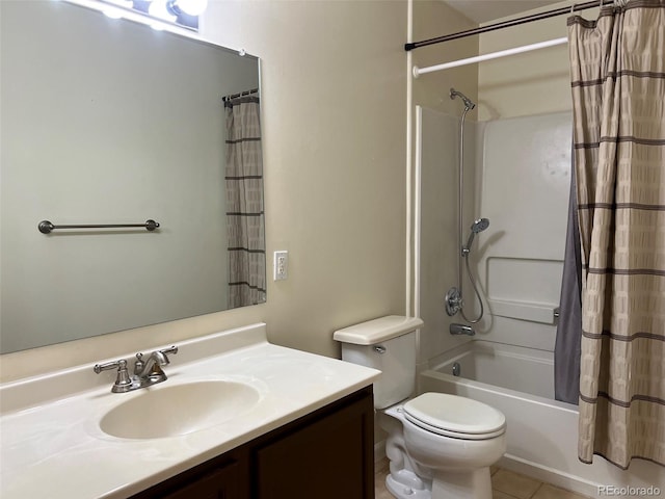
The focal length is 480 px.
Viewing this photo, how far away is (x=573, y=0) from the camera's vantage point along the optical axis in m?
2.76

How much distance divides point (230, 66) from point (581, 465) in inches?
87.8

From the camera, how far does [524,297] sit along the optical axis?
304 centimetres

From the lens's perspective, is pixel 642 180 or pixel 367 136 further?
pixel 367 136

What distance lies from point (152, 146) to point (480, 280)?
238 centimetres

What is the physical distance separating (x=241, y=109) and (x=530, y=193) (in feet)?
6.66

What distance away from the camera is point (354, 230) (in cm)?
222

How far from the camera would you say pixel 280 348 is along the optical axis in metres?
1.72

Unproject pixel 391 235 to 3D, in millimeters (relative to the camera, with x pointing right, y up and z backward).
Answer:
(305, 73, -2482)

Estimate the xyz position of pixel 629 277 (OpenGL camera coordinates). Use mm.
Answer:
(1136, -105, -1829)

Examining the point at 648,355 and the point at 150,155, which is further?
the point at 648,355

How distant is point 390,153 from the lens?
8.00 ft

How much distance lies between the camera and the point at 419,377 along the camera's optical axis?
2621 mm

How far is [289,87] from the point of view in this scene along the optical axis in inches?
73.5

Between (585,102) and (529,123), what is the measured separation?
107cm

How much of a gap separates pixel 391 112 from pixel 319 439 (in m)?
1.70

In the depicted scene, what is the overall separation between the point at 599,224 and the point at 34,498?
194cm

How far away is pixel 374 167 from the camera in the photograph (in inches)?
92.0

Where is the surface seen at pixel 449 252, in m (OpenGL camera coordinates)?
(0.72, -0.02, -2.93)

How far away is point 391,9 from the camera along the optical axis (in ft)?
7.84

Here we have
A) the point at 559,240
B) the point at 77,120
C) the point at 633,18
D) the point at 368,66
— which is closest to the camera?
the point at 77,120

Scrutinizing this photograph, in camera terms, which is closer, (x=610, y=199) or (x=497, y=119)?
(x=610, y=199)

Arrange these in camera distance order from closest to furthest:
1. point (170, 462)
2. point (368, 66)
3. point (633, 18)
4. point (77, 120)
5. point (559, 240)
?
point (170, 462)
point (77, 120)
point (633, 18)
point (368, 66)
point (559, 240)
